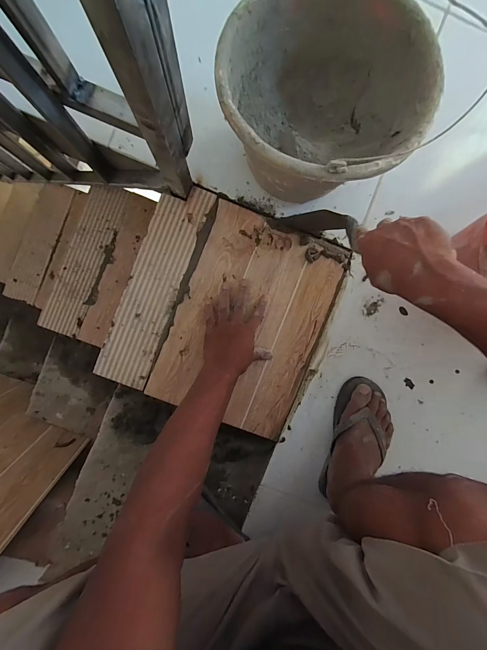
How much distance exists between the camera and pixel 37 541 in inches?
25.15

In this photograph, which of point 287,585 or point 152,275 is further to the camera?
point 152,275

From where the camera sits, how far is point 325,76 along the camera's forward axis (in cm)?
50.0

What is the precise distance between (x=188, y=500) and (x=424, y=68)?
61.3 cm

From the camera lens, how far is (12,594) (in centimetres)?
30.1

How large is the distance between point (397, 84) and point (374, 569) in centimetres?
58.3

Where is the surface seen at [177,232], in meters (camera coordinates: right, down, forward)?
(-0.125, -0.175, 0.564)

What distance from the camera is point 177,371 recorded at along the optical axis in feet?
1.868

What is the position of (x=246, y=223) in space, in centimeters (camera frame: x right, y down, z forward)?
(0.5, -19.3, 57.0)

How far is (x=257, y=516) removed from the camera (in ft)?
1.918

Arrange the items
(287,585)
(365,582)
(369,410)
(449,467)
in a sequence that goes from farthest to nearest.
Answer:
(449,467)
(369,410)
(287,585)
(365,582)

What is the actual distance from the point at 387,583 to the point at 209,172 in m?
0.610

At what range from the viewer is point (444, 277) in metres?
0.302

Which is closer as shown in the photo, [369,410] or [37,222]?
[369,410]

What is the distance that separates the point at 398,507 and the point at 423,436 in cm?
42.1

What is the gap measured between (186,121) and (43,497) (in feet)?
2.584

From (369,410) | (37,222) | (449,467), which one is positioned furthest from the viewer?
(37,222)

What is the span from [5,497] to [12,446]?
0.151 meters

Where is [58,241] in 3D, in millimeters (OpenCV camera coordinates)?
(-590, -267, 950)

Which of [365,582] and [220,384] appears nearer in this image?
[365,582]

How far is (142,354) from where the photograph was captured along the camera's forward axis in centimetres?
56.6

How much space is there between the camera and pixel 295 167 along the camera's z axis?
380 millimetres

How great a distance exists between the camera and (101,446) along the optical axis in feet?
2.051
